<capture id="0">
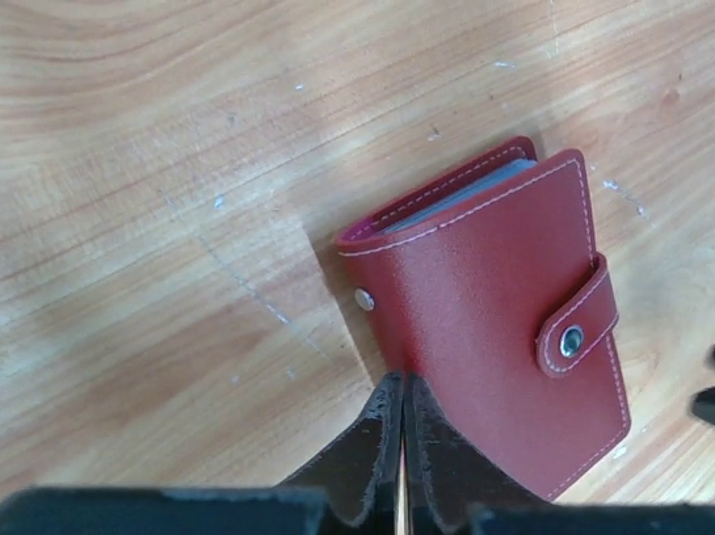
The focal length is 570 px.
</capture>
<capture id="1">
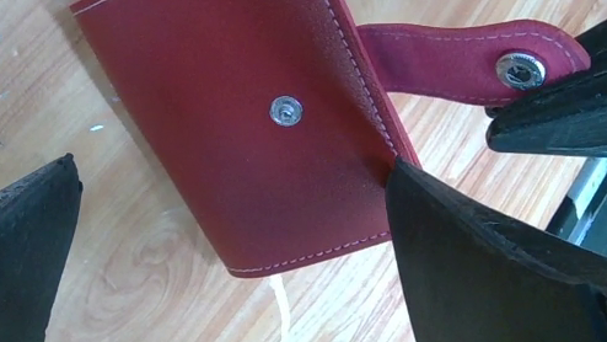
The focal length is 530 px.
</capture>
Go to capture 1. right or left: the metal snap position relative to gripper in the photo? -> right
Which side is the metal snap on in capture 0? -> right
